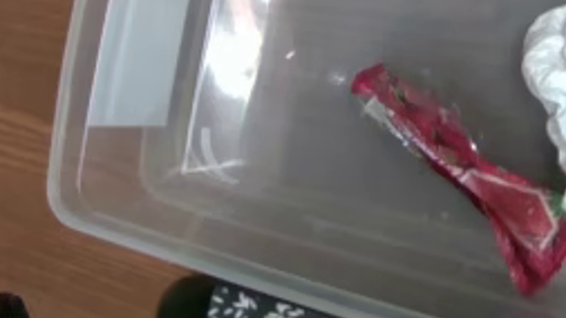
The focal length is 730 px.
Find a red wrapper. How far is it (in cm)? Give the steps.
Position in the image: (520, 207)
Endpoints: (386, 67), (560, 267)
Size in the image = √((560 − 386)² + (267 − 67)²) = 265 px
Actual size ≈ 13.0 cm
Distance from the camera = focal length × actual size ÷ size in the image = 730 × 13.0 ÷ 265 = 35.8 cm
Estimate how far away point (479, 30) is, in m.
0.391
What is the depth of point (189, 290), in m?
0.431
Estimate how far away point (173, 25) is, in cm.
40.8
